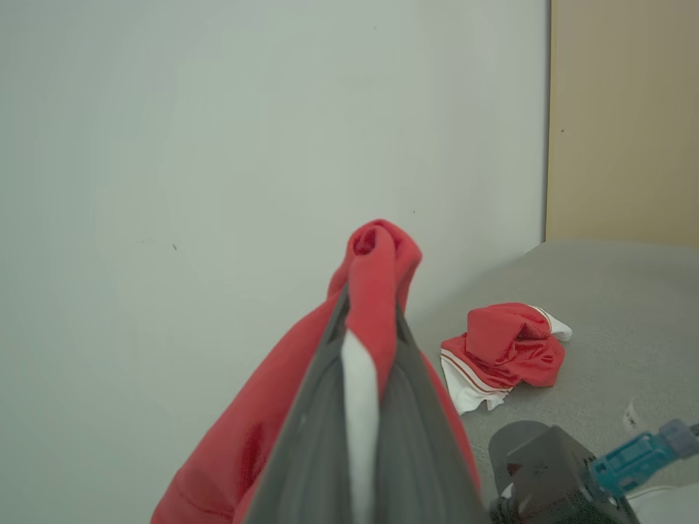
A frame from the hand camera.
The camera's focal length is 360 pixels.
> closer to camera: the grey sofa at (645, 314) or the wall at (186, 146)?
wall
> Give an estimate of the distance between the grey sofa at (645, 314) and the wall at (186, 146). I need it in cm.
84.5
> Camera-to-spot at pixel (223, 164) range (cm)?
56.7
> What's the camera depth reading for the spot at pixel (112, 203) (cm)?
47.0
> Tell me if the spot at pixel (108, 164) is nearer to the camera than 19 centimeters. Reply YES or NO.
NO
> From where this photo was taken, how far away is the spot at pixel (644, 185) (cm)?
116.9
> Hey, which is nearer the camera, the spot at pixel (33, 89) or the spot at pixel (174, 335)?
spot at pixel (33, 89)
